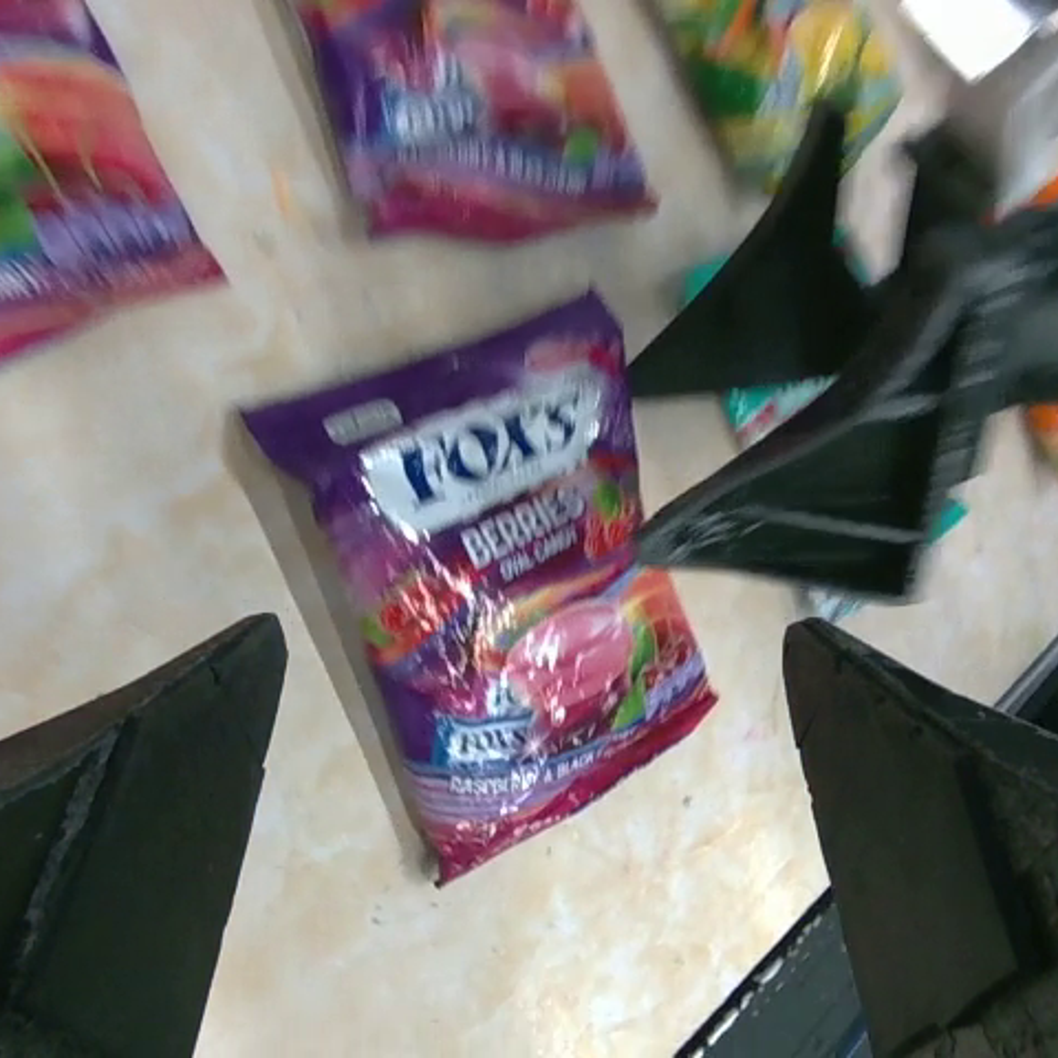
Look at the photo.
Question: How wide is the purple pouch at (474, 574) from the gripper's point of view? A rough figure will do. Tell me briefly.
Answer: roughly 12 centimeters

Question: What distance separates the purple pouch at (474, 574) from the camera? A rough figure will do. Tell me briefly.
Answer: Close to 27 centimeters.

